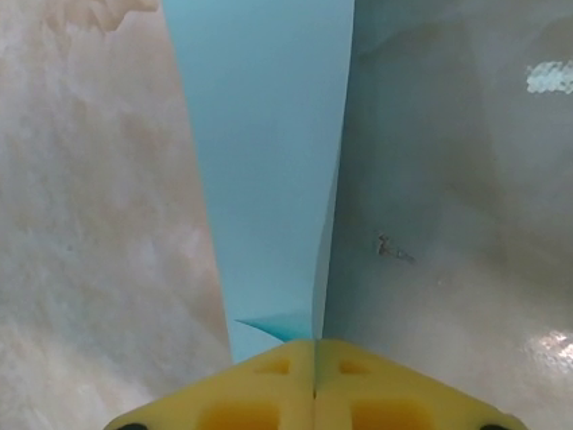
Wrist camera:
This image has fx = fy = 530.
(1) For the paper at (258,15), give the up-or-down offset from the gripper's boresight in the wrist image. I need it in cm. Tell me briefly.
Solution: Just 5 cm up.
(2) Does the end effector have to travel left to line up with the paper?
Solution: Yes
